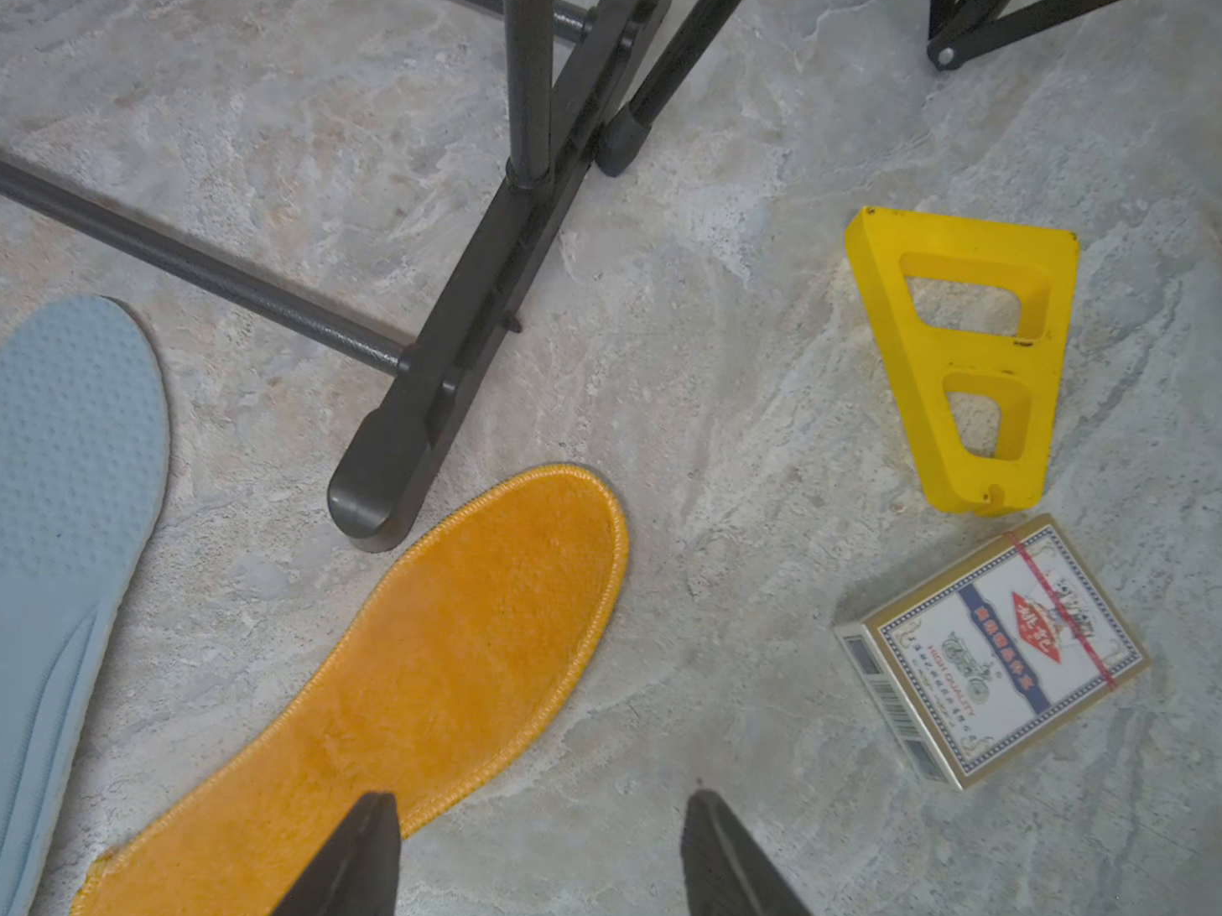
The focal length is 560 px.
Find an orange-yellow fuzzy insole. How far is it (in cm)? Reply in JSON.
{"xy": [449, 675], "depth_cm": 21.0}
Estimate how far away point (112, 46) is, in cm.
28.4
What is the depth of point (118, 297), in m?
0.249
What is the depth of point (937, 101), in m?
0.293
